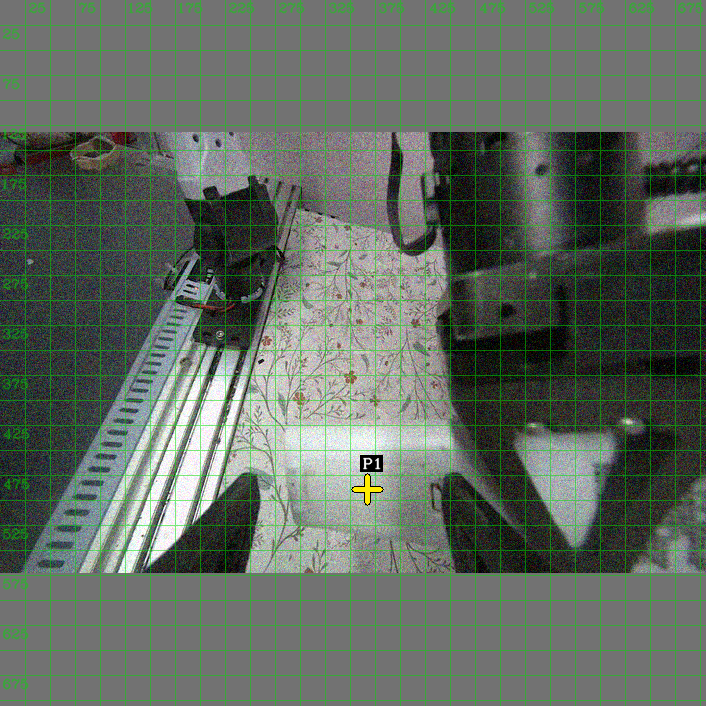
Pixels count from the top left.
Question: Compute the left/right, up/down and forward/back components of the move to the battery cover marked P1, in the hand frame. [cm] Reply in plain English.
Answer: Move 0.8 cm to the right, 1.0 cm down and 0.6 cm forward.

